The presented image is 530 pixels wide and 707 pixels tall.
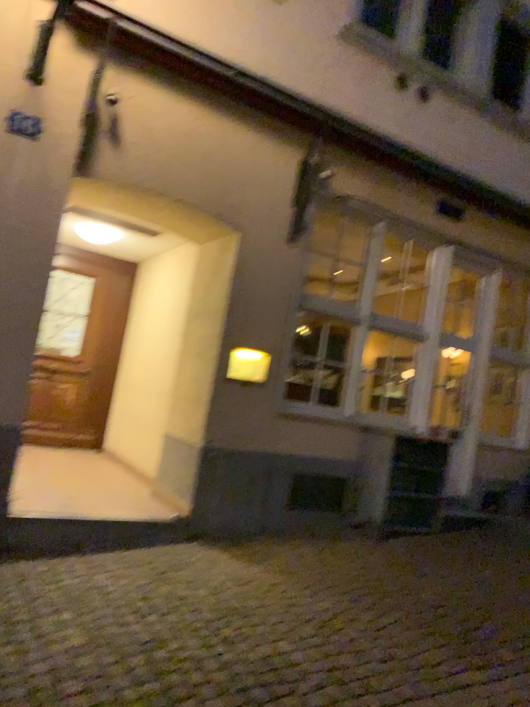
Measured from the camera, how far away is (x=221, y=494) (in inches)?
190

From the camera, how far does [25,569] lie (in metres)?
3.33

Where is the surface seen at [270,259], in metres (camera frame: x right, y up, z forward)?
(0.05, 0.72, 4.93)

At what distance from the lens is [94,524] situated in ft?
14.1

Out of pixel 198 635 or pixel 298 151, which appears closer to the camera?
pixel 198 635

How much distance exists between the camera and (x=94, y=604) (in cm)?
316

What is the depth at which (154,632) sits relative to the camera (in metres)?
2.88

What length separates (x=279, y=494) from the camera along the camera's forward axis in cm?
492

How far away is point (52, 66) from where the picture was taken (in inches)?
160

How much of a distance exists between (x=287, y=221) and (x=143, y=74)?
158 centimetres

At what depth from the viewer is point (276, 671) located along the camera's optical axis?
8.32ft

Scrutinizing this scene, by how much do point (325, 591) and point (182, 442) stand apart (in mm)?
1687

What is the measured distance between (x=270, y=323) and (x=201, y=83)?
1.97 metres

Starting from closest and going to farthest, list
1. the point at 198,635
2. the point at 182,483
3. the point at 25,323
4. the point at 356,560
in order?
1. the point at 198,635
2. the point at 25,323
3. the point at 356,560
4. the point at 182,483

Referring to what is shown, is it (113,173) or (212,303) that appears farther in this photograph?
(212,303)

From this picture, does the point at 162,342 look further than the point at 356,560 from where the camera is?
Yes

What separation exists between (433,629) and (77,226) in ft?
12.9

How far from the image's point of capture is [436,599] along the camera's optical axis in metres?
3.68

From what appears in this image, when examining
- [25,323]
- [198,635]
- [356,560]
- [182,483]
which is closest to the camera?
[198,635]

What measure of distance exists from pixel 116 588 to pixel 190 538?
1259 millimetres

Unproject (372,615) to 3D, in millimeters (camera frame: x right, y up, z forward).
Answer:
(617, -1533, 3338)

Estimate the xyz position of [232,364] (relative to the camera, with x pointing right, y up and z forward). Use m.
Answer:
(-0.27, -0.15, 4.86)

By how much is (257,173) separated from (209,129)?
511 millimetres
